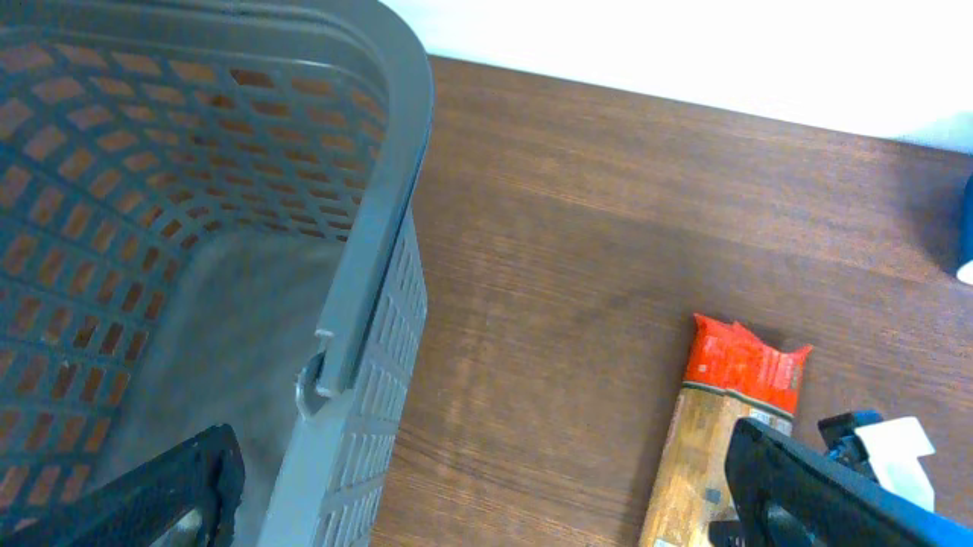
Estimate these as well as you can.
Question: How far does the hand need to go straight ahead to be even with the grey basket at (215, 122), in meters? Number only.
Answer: 0.257

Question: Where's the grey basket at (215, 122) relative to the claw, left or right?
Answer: left

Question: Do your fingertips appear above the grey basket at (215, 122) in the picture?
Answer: no

